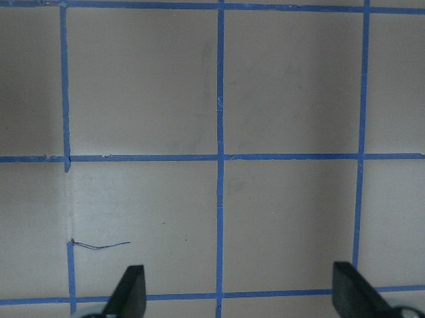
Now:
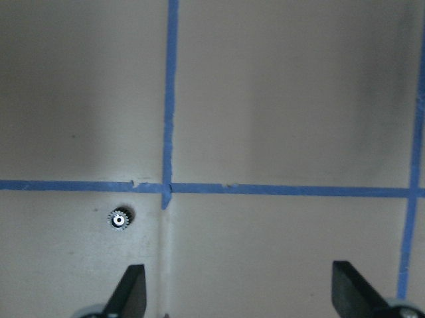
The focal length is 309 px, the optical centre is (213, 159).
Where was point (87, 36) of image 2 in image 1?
[12, 66]
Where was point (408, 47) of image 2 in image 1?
[210, 68]
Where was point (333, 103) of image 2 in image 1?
[167, 103]
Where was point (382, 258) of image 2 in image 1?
[205, 198]
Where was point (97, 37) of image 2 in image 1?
[19, 67]
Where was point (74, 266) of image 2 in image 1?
[11, 211]
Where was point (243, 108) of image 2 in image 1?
[112, 108]
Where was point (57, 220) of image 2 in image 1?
out of view
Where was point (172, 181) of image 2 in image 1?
[71, 154]
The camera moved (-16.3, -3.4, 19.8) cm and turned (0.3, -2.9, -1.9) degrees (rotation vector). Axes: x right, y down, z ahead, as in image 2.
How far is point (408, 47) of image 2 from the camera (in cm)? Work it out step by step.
Same point in image 1: (210, 68)
Lens distortion: small
Corrected for the turn = (210, 68) rotated by (-0.3, 2.9, 1.9) degrees = (229, 70)
Parallax in x = 229 - 408 = -179 px
Pixels from centre = 229 - 213 = 16 px
Depth = (focal length · move right - pixels from centre · move ahead) / parallax = (309 · (-16.3) - 16 · 19.8) / (-179) = (-5036.7 - 316.8) / (-179) = -5353.5 / (-179) = 29.9 cm
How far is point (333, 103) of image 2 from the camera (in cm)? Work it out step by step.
Same point in image 1: (167, 103)
Lens distortion: small
Corrected for the turn = (167, 103) rotated by (-0.3, 2.9, 1.9) degrees = (185, 104)
Parallax in x = 185 - 333 = -148 px
Pixels from centre = 185 - 213 = -28 px
Depth = (focal length · move right - pixels from centre · move ahead) / parallax = (309 · (-16.3) - (-28) · 19.8) / (-148) = (-5036.7 - (-554.4)) / (-148) = -4482.3 / (-148) = 30.3 cm
